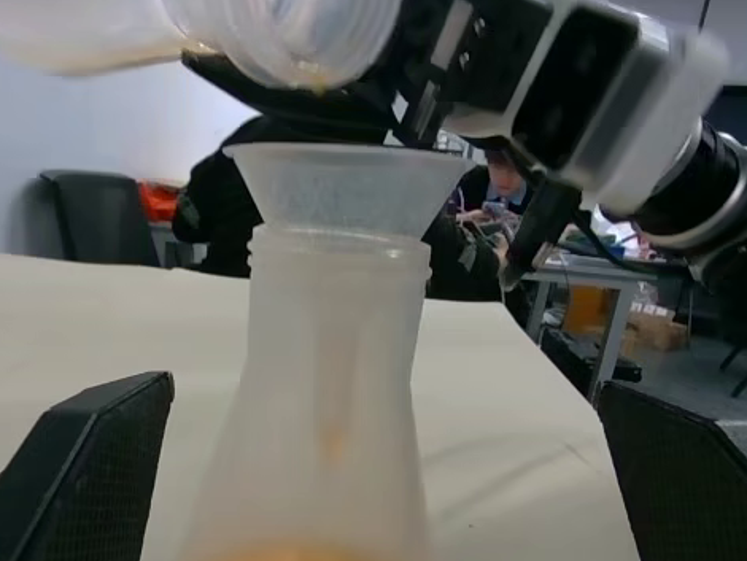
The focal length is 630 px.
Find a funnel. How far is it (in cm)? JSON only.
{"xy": [367, 189], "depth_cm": 13.2}
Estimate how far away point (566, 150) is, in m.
0.19
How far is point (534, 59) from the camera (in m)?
0.18
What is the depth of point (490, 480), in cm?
35.5
